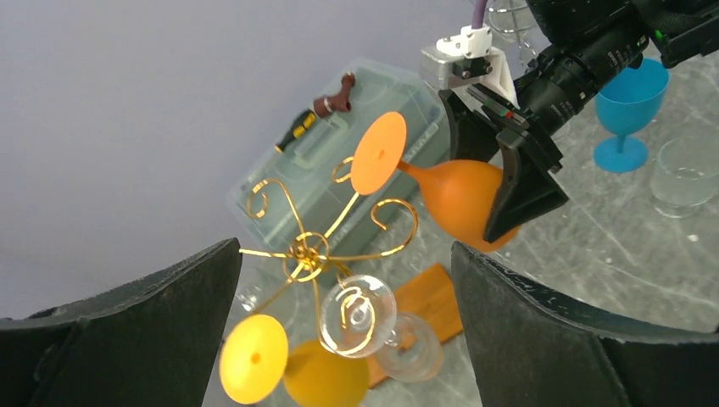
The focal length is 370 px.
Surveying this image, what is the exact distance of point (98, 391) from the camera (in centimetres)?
7.0

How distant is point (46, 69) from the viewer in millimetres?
515

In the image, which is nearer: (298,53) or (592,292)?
(592,292)

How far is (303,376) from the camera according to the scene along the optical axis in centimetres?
36.6

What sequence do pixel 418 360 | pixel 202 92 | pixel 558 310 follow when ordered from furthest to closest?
pixel 202 92, pixel 418 360, pixel 558 310

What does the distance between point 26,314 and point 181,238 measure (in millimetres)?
277

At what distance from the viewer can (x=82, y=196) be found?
2.017ft

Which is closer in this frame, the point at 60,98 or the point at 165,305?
the point at 165,305

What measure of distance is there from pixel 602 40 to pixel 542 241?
385mm

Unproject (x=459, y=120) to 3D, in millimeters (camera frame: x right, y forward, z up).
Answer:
(99, 359, 83)

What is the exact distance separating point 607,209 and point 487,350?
0.593 metres

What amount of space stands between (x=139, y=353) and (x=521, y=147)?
0.877 ft

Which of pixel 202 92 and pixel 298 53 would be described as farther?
pixel 298 53

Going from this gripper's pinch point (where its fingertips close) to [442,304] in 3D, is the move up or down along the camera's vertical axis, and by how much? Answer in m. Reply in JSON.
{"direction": "down", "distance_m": 0.146}

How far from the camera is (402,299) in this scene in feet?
2.109

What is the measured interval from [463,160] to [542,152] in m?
0.083

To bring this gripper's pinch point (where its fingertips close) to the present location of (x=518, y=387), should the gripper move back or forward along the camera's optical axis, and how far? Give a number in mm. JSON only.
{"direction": "back", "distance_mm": 64}

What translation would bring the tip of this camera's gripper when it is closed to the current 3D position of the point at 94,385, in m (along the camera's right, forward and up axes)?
(-0.044, -0.081, -0.017)

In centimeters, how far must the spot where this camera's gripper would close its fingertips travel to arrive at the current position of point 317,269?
24.5

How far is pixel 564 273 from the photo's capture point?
560mm

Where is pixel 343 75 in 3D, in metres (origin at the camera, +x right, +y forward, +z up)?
(-0.029, 0.718, 0.257)

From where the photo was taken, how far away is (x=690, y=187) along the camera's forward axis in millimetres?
536

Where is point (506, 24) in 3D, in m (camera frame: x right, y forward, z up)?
(0.364, 0.892, 0.447)

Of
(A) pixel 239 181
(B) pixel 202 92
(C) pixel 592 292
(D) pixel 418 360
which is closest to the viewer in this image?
(D) pixel 418 360

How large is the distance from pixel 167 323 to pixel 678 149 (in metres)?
0.741

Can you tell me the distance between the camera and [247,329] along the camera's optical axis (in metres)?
0.345

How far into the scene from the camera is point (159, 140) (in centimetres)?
64.5
